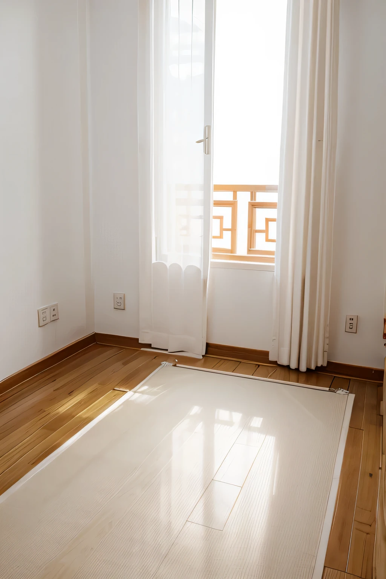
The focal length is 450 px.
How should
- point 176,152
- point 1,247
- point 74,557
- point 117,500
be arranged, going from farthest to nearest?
point 176,152, point 1,247, point 117,500, point 74,557

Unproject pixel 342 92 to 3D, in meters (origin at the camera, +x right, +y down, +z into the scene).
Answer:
(0.79, -1.04, 2.40)

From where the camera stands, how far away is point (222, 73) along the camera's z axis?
8.84ft

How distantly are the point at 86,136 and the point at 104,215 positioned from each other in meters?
0.51

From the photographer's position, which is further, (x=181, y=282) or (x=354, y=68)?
(x=181, y=282)

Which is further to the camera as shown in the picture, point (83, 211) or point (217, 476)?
point (83, 211)

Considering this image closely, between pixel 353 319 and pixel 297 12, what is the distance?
1.65m

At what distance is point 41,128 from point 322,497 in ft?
7.44

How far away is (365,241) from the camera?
2.48 metres

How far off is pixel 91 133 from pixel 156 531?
2.41 m

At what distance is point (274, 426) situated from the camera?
2043mm

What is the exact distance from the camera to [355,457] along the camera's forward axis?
5.96ft

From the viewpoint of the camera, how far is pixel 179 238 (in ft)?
9.12

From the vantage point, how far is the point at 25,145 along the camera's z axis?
2395 millimetres

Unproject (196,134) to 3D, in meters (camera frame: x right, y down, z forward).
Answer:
(0.02, -0.90, 2.65)

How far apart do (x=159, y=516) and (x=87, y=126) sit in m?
2.38

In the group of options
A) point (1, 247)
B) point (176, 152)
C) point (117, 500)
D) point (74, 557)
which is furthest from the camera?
point (176, 152)

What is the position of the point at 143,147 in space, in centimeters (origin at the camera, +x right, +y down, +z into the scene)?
(-30, -86, 277)

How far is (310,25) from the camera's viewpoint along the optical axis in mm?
2312

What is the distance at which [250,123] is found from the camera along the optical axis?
2.70m

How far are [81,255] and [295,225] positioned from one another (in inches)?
55.0

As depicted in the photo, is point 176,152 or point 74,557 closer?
point 74,557

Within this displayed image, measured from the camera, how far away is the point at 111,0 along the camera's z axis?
2775 millimetres
